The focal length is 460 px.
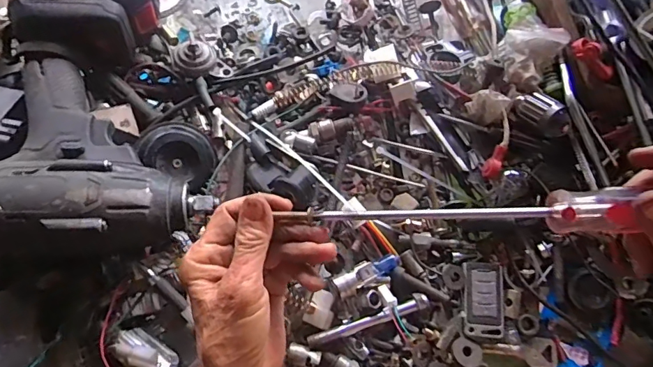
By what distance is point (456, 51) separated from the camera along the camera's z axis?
42.7cm

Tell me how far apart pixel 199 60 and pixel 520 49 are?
276mm

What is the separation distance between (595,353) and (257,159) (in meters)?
0.32

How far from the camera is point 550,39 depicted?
1.263 feet

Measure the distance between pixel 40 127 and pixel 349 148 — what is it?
0.24 metres

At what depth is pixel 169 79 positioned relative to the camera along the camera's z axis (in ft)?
1.41

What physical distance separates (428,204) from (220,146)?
19.3 centimetres

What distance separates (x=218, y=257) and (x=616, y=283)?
1.023 feet

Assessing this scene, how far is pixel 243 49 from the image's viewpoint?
0.45 m

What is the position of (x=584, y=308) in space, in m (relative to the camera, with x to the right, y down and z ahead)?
(0.205, 0.099, 0.363)

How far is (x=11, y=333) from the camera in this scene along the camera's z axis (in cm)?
33.1

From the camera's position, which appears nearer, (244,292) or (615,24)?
(244,292)

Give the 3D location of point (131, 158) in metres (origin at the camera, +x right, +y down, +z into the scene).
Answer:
(-0.150, -0.020, 0.350)

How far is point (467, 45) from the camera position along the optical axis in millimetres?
437

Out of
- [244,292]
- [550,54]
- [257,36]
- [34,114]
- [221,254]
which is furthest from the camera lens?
[257,36]

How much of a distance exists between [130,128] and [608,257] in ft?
1.35

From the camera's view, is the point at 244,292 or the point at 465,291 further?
the point at 465,291

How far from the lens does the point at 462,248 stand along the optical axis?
380mm

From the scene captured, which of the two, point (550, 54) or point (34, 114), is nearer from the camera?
point (34, 114)

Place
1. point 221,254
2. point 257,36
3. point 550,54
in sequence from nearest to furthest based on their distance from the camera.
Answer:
point 221,254, point 550,54, point 257,36

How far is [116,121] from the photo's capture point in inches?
15.49

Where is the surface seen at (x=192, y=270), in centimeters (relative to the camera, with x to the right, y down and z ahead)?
(-8.5, 5.5, 28.9)

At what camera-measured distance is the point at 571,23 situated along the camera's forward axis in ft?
1.26
